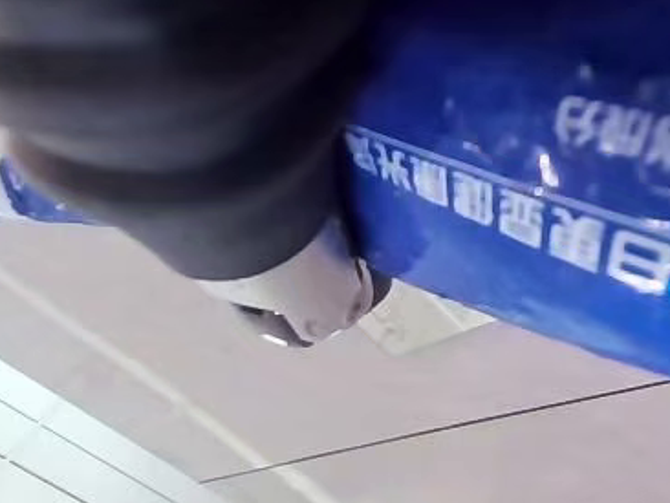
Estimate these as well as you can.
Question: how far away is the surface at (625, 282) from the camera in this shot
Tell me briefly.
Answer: Approximately 6 centimetres.

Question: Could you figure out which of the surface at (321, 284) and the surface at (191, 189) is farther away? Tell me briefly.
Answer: Farther: the surface at (321, 284)

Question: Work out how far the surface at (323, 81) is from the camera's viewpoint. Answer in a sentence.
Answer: I'd estimate 7 centimetres.

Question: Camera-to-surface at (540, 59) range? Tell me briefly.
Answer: Roughly 6 centimetres from the viewpoint.

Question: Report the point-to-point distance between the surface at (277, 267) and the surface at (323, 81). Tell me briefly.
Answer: Somewhere around 3 centimetres.

